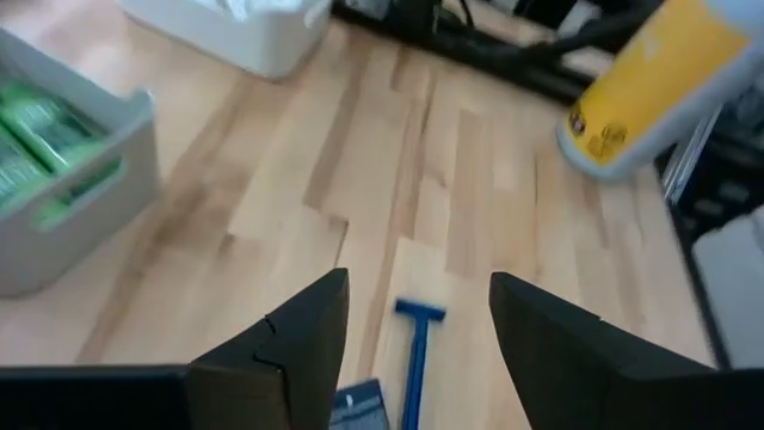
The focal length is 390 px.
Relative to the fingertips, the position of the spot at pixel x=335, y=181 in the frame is higher.
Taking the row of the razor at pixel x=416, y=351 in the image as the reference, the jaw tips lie above it.
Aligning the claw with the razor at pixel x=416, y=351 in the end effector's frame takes 1.2 centimeters to the right and 13.0 centimeters down.
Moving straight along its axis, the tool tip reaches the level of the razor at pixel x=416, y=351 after 13.3 centimeters.
